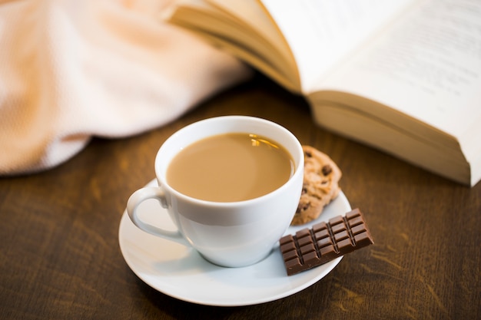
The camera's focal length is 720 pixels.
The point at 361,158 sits 56.8 centimetres from the camera.
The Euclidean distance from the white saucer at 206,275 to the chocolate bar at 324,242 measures 7.7 centimetres.
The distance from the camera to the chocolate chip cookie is 49.1 centimetres.
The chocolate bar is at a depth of 44.8 centimetres.
